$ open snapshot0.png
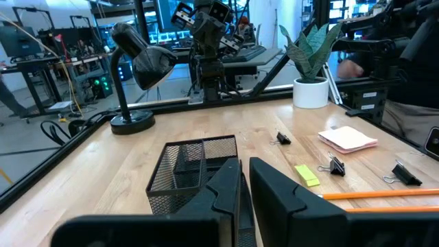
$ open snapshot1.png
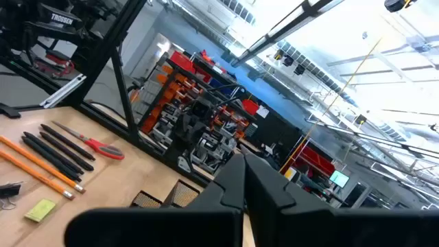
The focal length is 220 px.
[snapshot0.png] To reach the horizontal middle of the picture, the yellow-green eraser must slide left.
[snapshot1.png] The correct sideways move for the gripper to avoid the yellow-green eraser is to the right.
